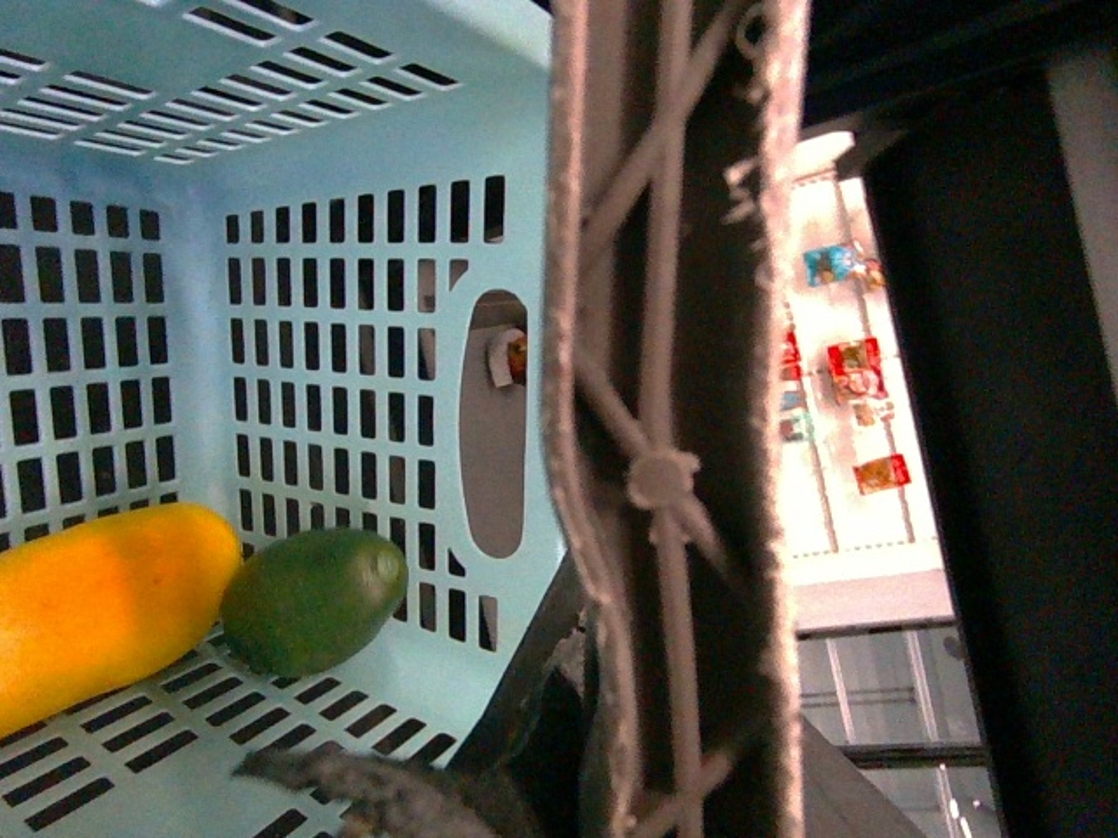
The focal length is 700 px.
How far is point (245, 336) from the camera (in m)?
0.33
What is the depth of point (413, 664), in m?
0.31
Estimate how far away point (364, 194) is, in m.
0.28
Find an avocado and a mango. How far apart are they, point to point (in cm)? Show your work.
Avocado: at (313, 599), depth ≈ 27.9 cm
Mango: at (98, 610), depth ≈ 26.5 cm
Difference across the image ≈ 7.8 cm
Depth difference = 27.9 − 26.5 = 1.4 cm
Total distance = √(difference across the image² + depth difference²) = √(7.8² + 1.4²) = 7.9 cm
